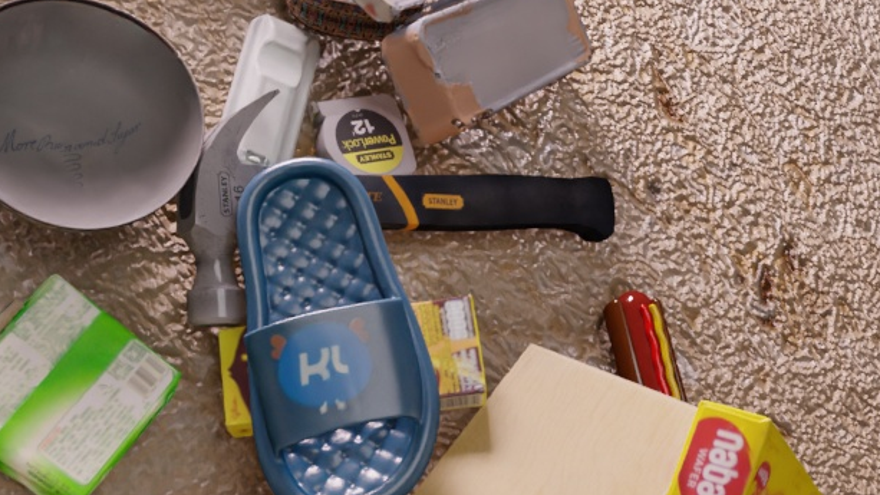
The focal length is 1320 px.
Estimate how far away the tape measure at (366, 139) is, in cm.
85.9
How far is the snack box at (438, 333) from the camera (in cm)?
75.5
